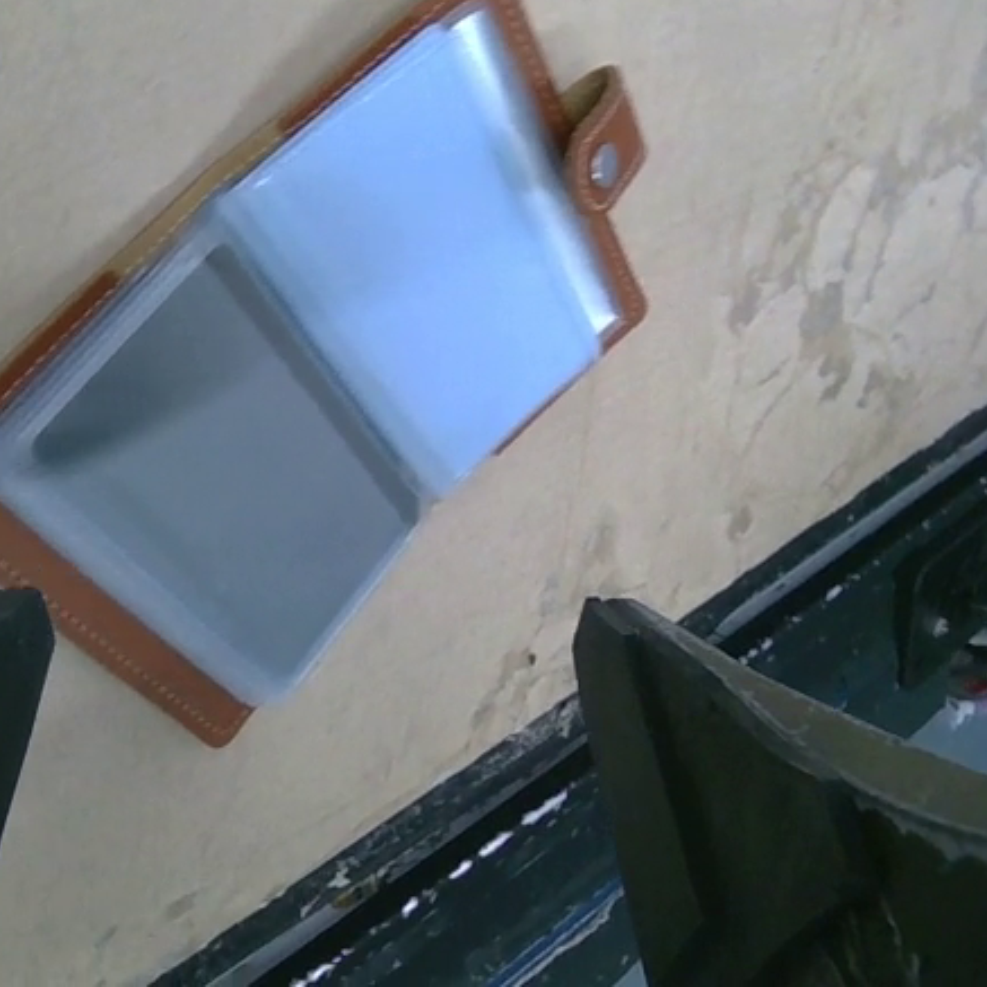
1. Determine if the end effector, advanced 5 cm along its pointing direction, would still be short of the card holder at (369,297).
yes
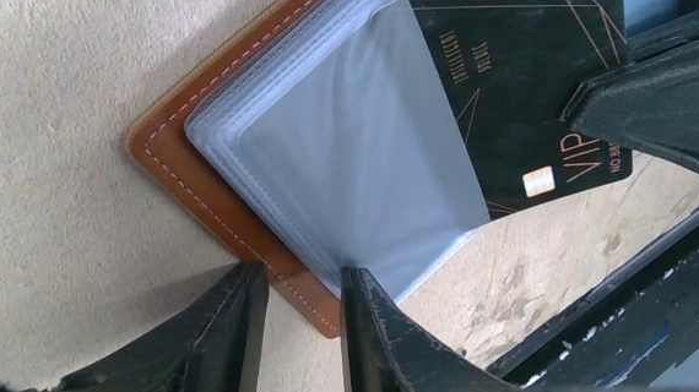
2. Determine if the end effector, advanced 5 cm along its pointing direction, would still be short of the dark credit card at (521,14).
no
